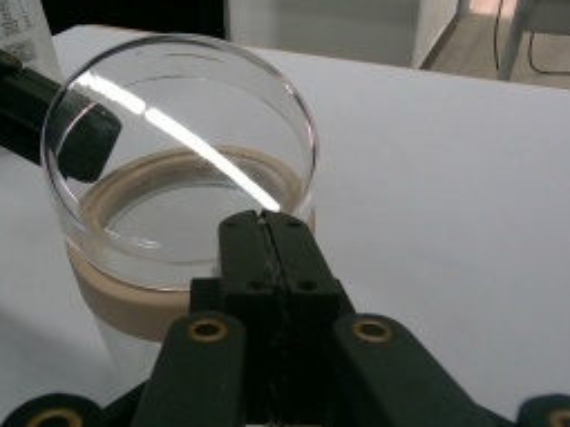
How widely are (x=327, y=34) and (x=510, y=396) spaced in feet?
5.790

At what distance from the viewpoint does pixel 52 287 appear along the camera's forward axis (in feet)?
0.832

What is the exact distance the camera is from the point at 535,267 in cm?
26.4

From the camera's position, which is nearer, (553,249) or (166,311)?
(166,311)

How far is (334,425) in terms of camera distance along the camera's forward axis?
0.255 ft

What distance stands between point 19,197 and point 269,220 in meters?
0.270

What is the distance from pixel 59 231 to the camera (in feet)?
0.948

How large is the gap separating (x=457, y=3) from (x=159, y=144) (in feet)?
7.615

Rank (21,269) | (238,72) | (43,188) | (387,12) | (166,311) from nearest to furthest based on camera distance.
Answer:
(166,311) → (238,72) → (21,269) → (43,188) → (387,12)

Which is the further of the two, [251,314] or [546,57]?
[546,57]

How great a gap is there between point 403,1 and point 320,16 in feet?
0.968

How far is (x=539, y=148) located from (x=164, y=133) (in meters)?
0.285

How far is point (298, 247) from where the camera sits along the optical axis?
0.097 metres

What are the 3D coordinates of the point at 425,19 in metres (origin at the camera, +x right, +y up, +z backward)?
(0.469, 0.660, -1.737)

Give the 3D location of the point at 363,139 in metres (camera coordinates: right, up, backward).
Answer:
(0.055, 0.053, -0.365)

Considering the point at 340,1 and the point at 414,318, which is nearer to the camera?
the point at 414,318

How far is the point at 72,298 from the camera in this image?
247 millimetres

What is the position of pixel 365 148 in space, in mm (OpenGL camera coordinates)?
(55, 46, -356)

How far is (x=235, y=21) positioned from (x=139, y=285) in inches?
79.30

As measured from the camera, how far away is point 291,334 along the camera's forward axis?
0.082 metres

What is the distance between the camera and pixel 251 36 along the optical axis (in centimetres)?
196.1

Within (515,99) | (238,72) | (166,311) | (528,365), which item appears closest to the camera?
(166,311)

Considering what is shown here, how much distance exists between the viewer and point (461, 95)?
416 millimetres
